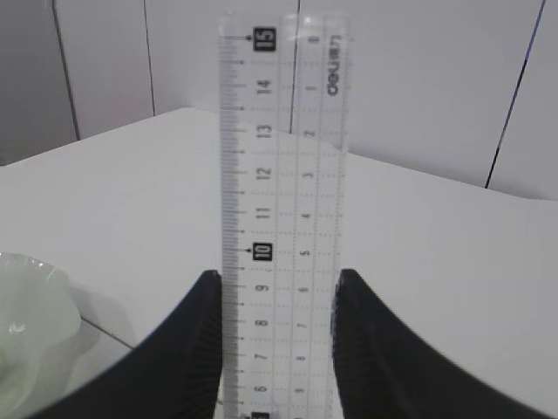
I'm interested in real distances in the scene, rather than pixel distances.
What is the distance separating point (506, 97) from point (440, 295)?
0.387m

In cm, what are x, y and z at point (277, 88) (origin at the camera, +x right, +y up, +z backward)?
(-0.1, 2.4, -9.9)

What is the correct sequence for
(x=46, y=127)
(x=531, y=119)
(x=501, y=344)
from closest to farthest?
(x=501, y=344) < (x=531, y=119) < (x=46, y=127)

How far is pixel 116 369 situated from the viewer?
2.86 inches

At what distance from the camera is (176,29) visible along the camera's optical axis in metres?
0.974

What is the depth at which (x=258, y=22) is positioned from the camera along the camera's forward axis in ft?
0.320

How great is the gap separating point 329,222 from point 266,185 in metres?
0.019

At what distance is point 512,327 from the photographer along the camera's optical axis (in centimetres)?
44.6

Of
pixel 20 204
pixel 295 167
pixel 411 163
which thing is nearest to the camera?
pixel 295 167

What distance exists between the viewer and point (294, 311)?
0.113 meters

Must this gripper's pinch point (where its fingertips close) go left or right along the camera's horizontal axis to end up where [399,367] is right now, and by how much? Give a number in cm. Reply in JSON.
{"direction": "right", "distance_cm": 2.1}

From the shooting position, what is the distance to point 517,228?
2.067ft

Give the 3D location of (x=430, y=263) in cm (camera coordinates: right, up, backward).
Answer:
(18.8, -8.9, -54.1)

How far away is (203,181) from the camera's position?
717 millimetres

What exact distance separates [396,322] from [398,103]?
74.7cm

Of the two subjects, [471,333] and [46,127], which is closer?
[471,333]

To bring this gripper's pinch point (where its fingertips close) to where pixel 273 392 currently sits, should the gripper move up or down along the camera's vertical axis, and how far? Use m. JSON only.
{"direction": "down", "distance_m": 0.031}

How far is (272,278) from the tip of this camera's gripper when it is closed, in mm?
11

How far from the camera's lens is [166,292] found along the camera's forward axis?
46.8 cm

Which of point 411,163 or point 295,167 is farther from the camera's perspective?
point 411,163

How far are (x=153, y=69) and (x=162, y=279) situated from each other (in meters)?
0.725

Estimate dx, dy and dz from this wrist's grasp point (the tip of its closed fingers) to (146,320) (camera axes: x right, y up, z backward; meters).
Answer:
(-0.133, -0.103, -0.309)

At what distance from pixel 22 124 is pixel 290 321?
50.88 inches

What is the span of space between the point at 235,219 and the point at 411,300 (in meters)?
0.414

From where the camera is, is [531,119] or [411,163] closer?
[531,119]

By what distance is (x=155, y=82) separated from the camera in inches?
42.55

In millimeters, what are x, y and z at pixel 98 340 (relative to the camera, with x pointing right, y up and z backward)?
(-171, -139, -406)
